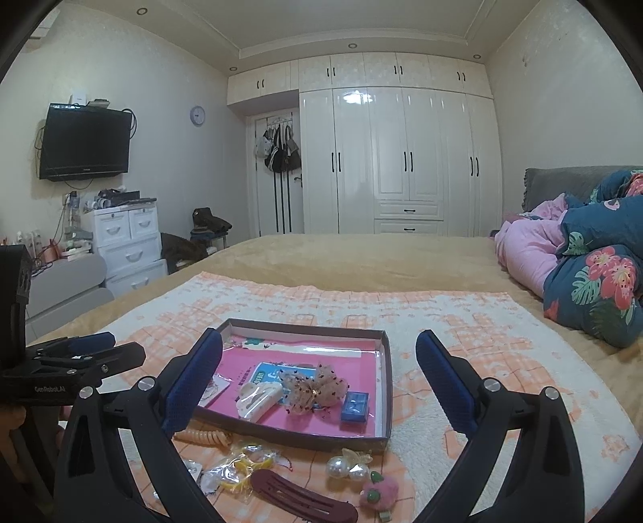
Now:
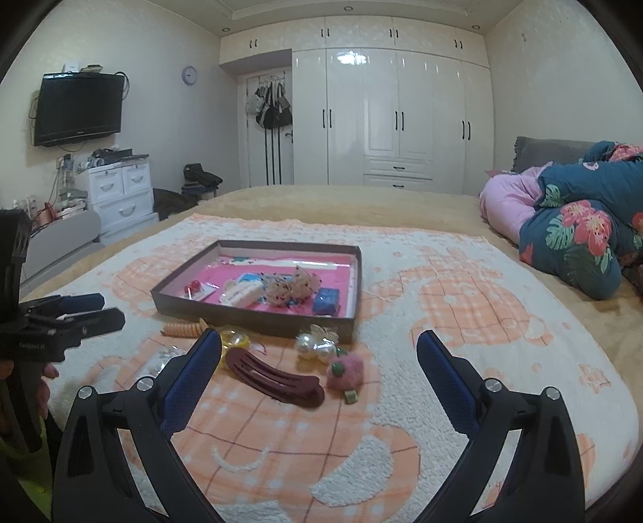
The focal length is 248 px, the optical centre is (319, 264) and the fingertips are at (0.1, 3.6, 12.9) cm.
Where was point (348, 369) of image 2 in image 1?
[384, 496]
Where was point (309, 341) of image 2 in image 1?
[341, 466]
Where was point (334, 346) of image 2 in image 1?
[368, 470]
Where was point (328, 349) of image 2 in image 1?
[362, 473]
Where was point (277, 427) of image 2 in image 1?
out of view
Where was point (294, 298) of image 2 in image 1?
[319, 404]
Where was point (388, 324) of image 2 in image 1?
[420, 428]
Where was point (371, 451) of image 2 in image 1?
out of view
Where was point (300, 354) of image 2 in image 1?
[332, 476]
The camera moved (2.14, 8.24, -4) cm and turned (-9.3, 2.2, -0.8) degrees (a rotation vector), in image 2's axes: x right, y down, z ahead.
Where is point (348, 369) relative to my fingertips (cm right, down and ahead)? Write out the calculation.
Match in image 1: (384, 496)
Lens distortion: too large to triangulate
Estimated depth ≈ 20.8 cm
Right of the camera ≈ 2.6 cm
Down from the camera ≈ 9.4 cm
From the fingertips = (right, down, depth) − fingertips = (2.6, 9.4, 20.8) − (0.1, 3.6, 12.9) = (2.5, 5.8, 7.9) cm
If I closed now, would that point be between the fingertips? no
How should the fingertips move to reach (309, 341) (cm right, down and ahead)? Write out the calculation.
Match in image 1: (341, 466)
Lens distortion: too large to triangulate
Estimated depth ≈ 24.7 cm
Right of the camera ≈ -1.0 cm
Down from the camera ≈ 8.0 cm
From the fingertips = (right, down, depth) − fingertips = (-1.0, 8.0, 24.7) − (0.1, 3.6, 12.9) = (-1.1, 4.4, 11.8) cm
If I closed now, would that point be between the fingertips? no
